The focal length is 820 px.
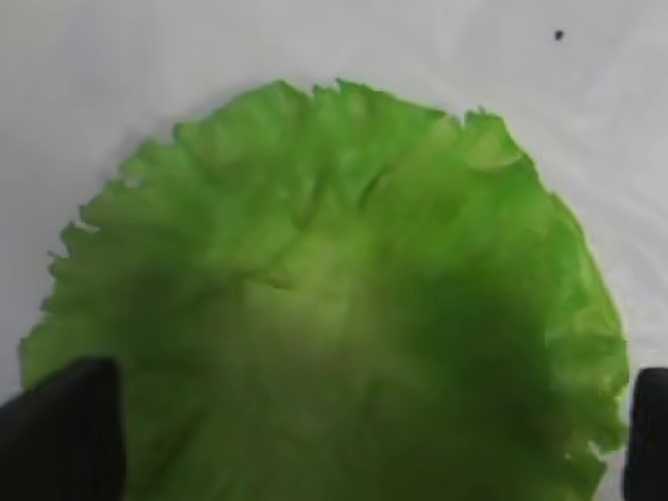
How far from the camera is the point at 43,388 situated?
0.356ft

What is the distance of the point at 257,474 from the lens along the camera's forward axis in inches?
6.46

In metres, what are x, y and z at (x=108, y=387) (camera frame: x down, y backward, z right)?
(0.019, -0.117, -0.031)

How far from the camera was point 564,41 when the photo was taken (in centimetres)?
17.6

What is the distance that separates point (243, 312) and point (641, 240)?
0.09 meters

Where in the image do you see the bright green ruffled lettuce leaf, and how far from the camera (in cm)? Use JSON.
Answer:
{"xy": [331, 380], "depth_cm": 16.5}

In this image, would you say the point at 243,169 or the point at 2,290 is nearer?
the point at 243,169

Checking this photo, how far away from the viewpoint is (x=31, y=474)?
96 mm

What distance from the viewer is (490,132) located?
0.16 meters

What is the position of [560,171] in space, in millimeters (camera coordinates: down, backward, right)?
(-17, -175, 49)

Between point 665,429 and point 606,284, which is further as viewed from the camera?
point 606,284

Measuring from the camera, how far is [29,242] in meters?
0.20

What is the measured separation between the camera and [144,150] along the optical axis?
0.582 ft

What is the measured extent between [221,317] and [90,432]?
60 mm

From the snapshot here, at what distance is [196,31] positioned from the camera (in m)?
0.19

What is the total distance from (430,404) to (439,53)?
7.7 cm

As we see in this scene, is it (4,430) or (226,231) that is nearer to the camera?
(4,430)
